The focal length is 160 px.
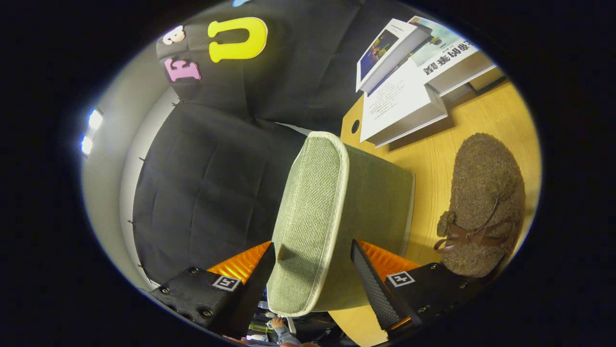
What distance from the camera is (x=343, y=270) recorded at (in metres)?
0.15

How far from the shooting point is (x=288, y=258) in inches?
5.33

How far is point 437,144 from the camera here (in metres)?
0.17

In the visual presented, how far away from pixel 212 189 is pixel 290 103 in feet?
2.35

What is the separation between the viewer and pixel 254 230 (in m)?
0.83

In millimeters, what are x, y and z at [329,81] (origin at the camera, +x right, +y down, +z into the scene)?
(67, -460, 527)

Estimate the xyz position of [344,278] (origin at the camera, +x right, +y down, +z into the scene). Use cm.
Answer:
(3.6, 13.1, 14.7)

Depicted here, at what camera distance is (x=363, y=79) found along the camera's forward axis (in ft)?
0.82

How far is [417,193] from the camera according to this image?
0.20 m

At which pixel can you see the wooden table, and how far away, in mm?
(433,159), 179 mm

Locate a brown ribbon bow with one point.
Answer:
[464,237]

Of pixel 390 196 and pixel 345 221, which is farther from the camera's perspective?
pixel 390 196

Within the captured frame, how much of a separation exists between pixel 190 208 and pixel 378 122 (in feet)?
3.49

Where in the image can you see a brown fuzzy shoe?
(486, 193)

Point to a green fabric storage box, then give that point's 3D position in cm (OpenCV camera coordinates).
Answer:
[380,193], at (8.4, 1.9, 18.5)

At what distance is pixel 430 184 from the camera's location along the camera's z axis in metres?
0.18

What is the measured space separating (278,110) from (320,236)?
2.894 feet

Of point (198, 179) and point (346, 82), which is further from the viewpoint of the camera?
point (198, 179)

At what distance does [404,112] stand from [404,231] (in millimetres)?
190

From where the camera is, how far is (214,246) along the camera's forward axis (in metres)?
0.75

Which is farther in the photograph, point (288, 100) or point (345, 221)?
point (288, 100)
